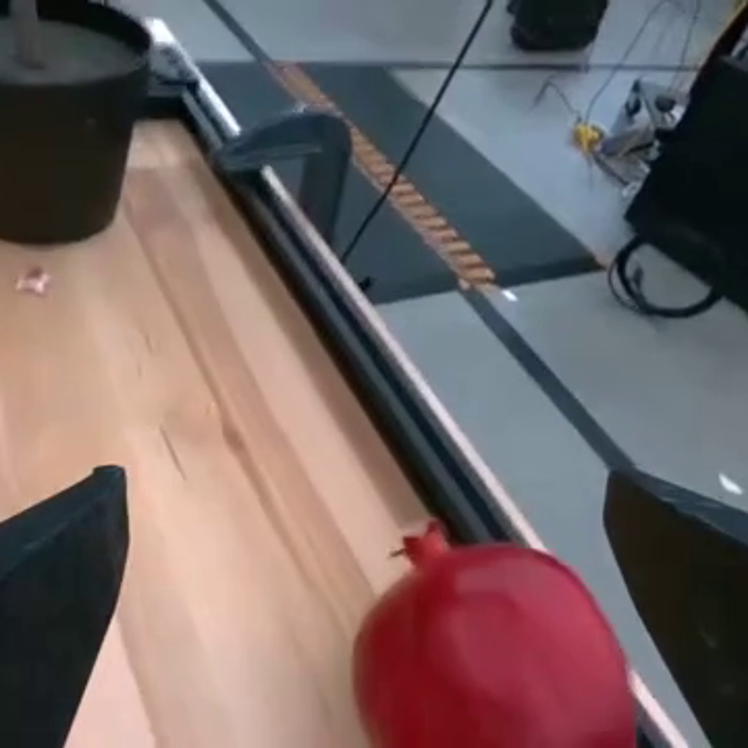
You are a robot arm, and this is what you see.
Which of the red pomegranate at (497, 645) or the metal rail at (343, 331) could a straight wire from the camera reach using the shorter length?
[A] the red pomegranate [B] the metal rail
[A] the red pomegranate
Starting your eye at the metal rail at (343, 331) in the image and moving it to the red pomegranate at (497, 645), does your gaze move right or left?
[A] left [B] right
[B] right
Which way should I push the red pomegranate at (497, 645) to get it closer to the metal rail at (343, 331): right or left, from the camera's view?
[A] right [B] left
[B] left
